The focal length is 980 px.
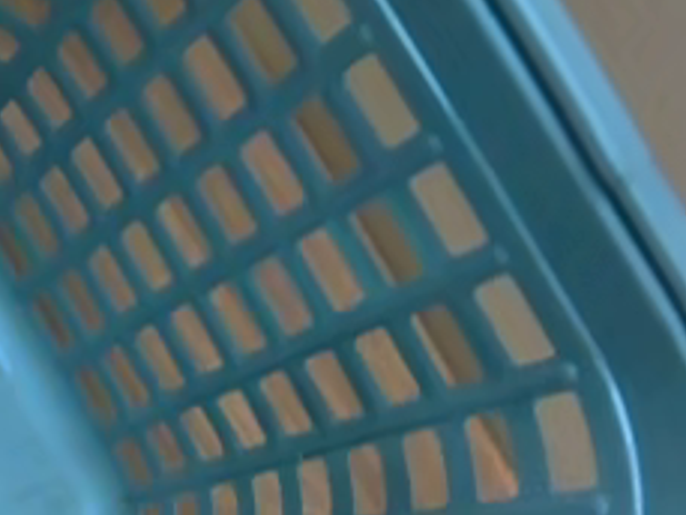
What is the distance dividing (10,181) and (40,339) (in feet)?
0.232

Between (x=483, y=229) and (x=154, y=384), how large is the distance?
165 millimetres

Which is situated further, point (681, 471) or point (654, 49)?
point (654, 49)

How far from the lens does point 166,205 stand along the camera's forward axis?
0.326 metres

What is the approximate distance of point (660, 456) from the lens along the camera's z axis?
22.7 cm

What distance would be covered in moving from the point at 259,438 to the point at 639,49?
0.270 metres

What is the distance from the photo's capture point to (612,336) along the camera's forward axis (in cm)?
23.3

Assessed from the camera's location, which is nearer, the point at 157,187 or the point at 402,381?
the point at 402,381

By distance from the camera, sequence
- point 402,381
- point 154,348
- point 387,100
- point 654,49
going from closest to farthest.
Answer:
point 387,100 < point 402,381 < point 154,348 < point 654,49

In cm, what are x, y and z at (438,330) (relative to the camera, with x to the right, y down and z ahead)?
(2.4, 2.0, 27.1)

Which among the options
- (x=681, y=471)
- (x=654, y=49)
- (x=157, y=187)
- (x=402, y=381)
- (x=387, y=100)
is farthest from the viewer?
(x=654, y=49)

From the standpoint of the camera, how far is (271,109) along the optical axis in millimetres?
277

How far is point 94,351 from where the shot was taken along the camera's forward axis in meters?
0.379

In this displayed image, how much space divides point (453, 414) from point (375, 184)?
0.067m

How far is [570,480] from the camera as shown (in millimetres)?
250

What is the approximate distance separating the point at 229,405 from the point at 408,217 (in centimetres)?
11.5

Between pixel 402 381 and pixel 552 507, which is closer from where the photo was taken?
pixel 552 507

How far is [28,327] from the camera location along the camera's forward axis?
1.290ft

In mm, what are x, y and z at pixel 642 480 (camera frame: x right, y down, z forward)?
(63, 49, 230)

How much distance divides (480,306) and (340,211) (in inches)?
1.89

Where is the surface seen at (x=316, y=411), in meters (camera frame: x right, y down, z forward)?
(-0.010, 0.050, 0.319)

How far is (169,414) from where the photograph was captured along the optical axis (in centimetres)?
36.4

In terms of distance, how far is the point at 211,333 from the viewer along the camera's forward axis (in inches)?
13.17
